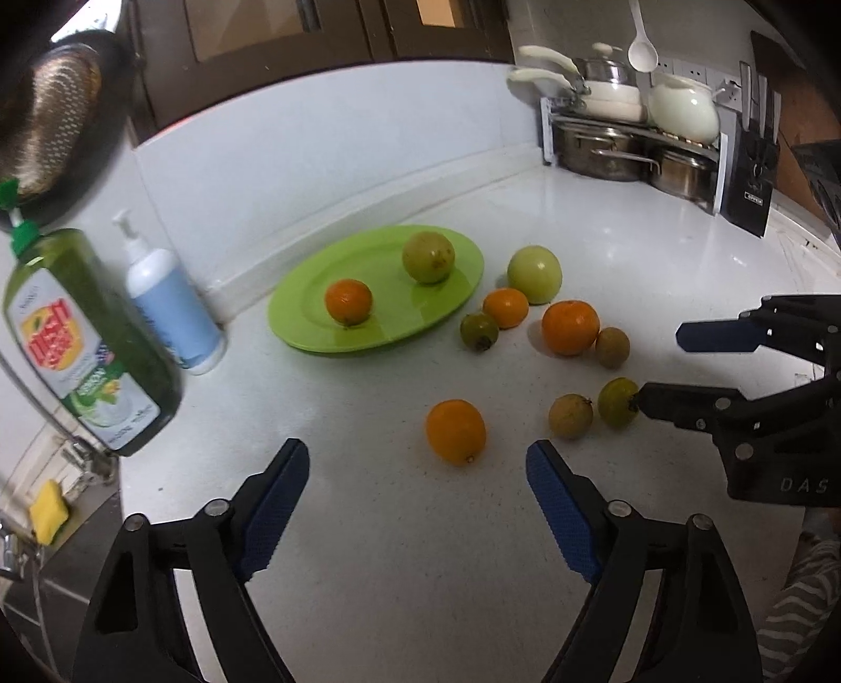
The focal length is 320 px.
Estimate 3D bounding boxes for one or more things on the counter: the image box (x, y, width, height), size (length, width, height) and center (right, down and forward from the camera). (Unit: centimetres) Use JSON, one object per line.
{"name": "small green fruit", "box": [460, 312, 39, 40], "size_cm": [2.7, 2.1, 2.4], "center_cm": [4.3, -0.3, 23.3]}

